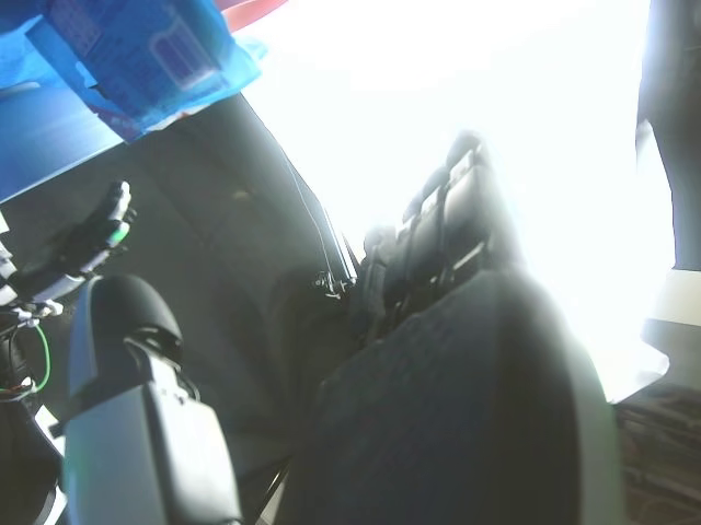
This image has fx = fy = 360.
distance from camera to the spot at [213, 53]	14.1 cm
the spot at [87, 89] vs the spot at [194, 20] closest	the spot at [194, 20]
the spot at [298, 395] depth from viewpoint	103.0 cm
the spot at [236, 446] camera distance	89.8 cm
